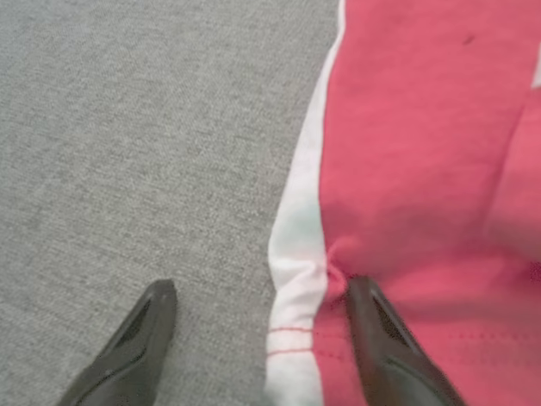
From the viewpoint of this photo, the surface at (344, 402) is 8.7 centimetres away.
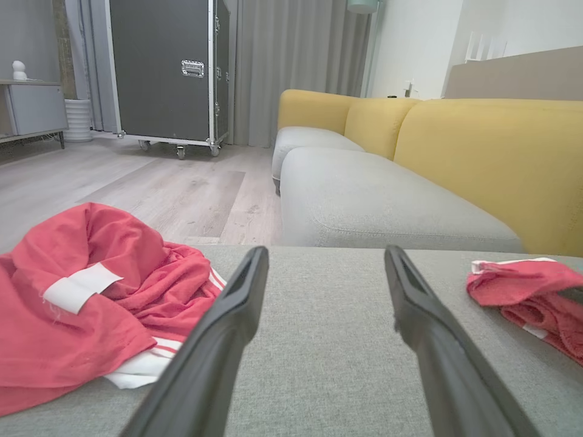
From the viewpoint of this photo, the surface at (313, 111) is 270.6 centimetres away.
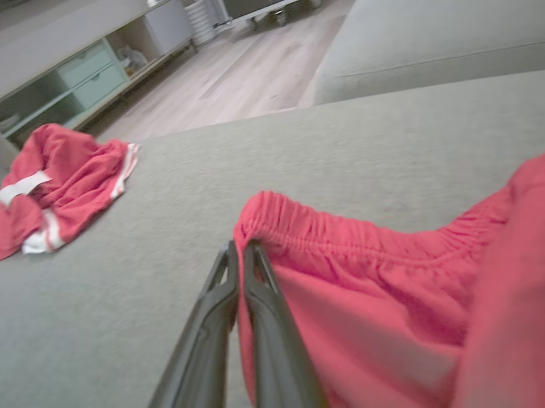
From the viewpoint of this photo, the surface at (510, 47) is 39.6 centimetres away.
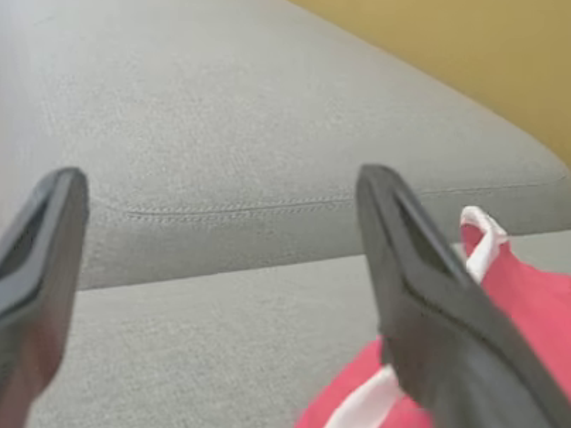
From the viewpoint of this photo, the surface at (119, 84) is 73.7 centimetres away.
